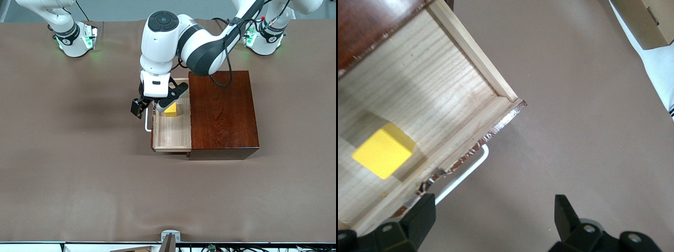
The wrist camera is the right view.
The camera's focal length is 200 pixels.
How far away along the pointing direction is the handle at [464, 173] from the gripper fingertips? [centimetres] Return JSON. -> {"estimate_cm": 14.3}
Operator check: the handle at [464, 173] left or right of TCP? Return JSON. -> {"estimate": "left"}
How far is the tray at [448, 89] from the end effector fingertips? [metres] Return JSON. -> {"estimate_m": 0.204}
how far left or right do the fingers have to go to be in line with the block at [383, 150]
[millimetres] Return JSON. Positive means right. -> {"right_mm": -143}
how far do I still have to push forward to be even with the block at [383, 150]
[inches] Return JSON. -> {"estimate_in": 3.4}
